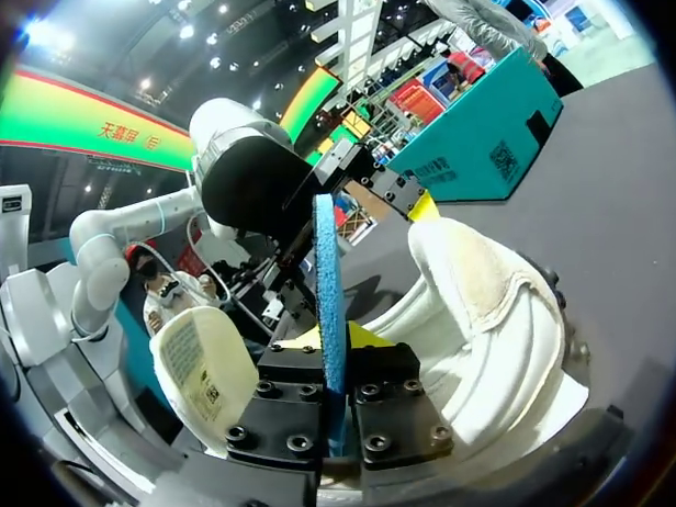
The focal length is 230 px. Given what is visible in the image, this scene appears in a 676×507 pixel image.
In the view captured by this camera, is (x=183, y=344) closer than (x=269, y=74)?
Yes

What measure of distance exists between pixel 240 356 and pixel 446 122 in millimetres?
315

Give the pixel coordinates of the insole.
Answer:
(330,305)

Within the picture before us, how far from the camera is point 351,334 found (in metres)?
0.099

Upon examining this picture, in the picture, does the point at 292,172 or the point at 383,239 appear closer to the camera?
the point at 292,172

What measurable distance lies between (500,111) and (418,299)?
303mm

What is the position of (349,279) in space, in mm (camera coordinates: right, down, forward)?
(29, 66, 592)

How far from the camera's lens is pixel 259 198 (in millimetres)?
153

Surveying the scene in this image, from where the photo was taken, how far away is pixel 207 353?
0.336 feet

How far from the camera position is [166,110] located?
3.686 metres

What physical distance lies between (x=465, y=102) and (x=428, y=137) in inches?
3.37

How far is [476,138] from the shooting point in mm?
227

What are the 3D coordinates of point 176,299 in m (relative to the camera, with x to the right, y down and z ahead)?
(-0.972, 0.290, 1.139)

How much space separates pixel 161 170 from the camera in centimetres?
471.4

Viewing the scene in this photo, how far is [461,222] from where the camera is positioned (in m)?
0.321

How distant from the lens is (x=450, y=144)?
0.264 meters

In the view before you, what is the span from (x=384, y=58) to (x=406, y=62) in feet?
2.811

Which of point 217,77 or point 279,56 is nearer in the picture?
point 217,77
